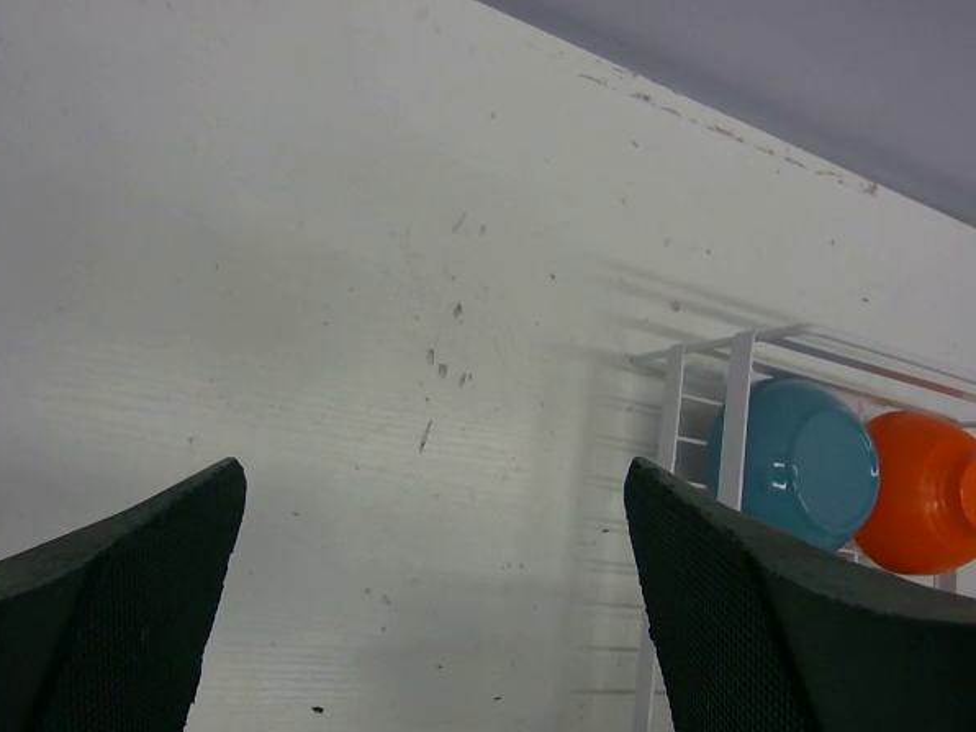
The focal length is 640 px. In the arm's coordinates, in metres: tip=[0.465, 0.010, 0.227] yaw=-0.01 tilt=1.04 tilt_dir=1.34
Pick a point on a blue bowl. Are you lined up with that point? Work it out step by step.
Blue bowl: at (809, 469)
Spot straight below the gripper: (304, 498)
Error right in the picture ≈ 0.267 m
Error up in the picture ≈ 0.018 m
Picture right, in the arm's axes = (cos(yaw), sin(yaw)) = (cos(-0.01), sin(-0.01)) = (1.000, -0.010)
Picture up, in the arm's axes = (-sin(yaw), cos(yaw)) = (0.010, 1.000)
Move = error right × picture right + error up × picture up = 0.267 × (1.000, -0.010) + 0.018 × (0.010, 1.000) = (0.267, 0.015) m
Target = tip + move = (0.465, 0.010) + (0.267, 0.015) = (0.732, 0.025) m
Length of the move = √(0.267² + 0.015²) = 0.267 m
Lined up (within 0.02 m)? 0.267 ≥ 0.02, so no
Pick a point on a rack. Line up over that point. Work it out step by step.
Rack: at (708, 374)
Spot straight below the gripper: (304, 498)
Error right in the picture ≈ 0.275 m
Error up in the picture ≈ 0.089 m
Picture right, in the arm's axes = (cos(yaw), sin(yaw)) = (cos(-0.01), sin(-0.01)) = (1.000, -0.010)
Picture up, in the arm's axes = (-sin(yaw), cos(yaw)) = (0.010, 1.000)
Move = error right × picture right + error up × picture up = 0.275 × (1.000, -0.010) + 0.089 × (0.010, 1.000) = (0.276, 0.086) m
Target = tip + move = (0.465, 0.010) + (0.276, 0.086) = (0.741, 0.096) m
Length of the move = √(0.276² + 0.086²) = 0.289 m
Lined up already (within 0.02 m)? 0.289 ≥ 0.02, so no
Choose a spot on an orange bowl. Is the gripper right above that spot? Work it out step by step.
Orange bowl: at (919, 529)
Spot straight below the gripper: (304, 498)
Error right in the picture ≈ 0.365 m
Error up in the picture ≈ -0.017 m
Picture right, in the arm's axes = (cos(yaw), sin(yaw)) = (cos(-0.01), sin(-0.01)) = (1.000, -0.010)
Picture up, in the arm's axes = (-sin(yaw), cos(yaw)) = (0.010, 1.000)
Move = error right × picture right + error up × picture up = 0.365 × (1.000, -0.010) + (-0.017) × (0.010, 1.000) = (0.365, -0.021) m
Target = tip + move = (0.465, 0.010) + (0.365, -0.021) = (0.830, -0.011) m
Length of the move = √(0.365² + (-0.021)²) = 0.366 m
Lined up (within 0.02 m)? 0.366 ≥ 0.02, so no
